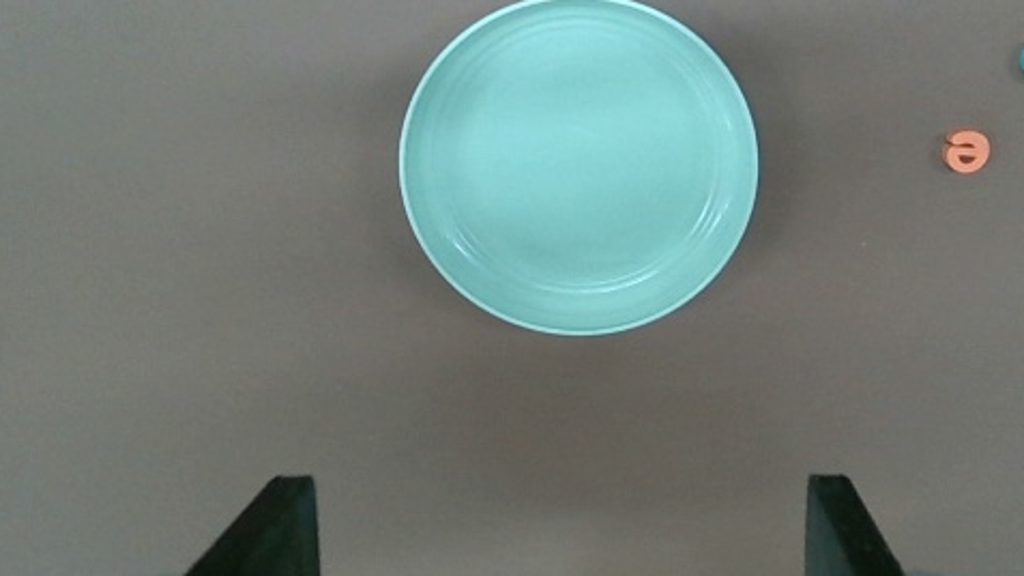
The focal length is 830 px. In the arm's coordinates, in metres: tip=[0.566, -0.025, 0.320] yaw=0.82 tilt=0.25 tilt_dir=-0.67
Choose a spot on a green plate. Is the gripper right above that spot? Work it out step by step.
Green plate: at (578, 142)
Spot straight below the gripper: (584, 99)
Offset right in the image ≈ -0.004 m
Offset up in the image ≈ -0.025 m
Image right, in the arm's axes = (cos(yaw), sin(yaw)) = (cos(0.82), sin(0.82)) = (0.682, 0.731)
Image up, in the arm's axes = (-sin(yaw), cos(yaw)) = (-0.731, 0.682)
Move = offset right · image right + offset up · image up = -0.004 · (0.682, 0.731) + (-0.025) · (-0.731, 0.682) = (0.016, -0.020) m
Goal = tip + move = (0.566, -0.025) + (0.016, -0.020) = (0.582, -0.045) m
Length of the move = √(0.016² + (-0.020)²) = 0.026 m
Lined up (within 0.02 m)? 0.026 ≥ 0.02, so no
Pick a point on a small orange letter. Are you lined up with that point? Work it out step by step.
Small orange letter: at (969, 147)
Spot straight below the gripper: (584, 99)
Offset right in the image ≈ 0.224 m
Offset up in the image ≈ -0.033 m
Image right, in the arm's axes = (cos(yaw), sin(yaw)) = (cos(0.82), sin(0.82)) = (0.682, 0.731)
Image up, in the arm's axes = (-sin(yaw), cos(yaw)) = (-0.731, 0.682)
Move = offset right · image right + offset up · image up = 0.224 · (0.682, 0.731) + (-0.033) · (-0.731, 0.682) = (0.177, 0.141) m
Goal = tip + move = (0.566, -0.025) + (0.177, 0.141) = (0.743, 0.116) m
Length of the move = √(0.177² + 0.141²) = 0.226 m
Lined up (within 0.02 m)? 0.226 ≥ 0.02, so no
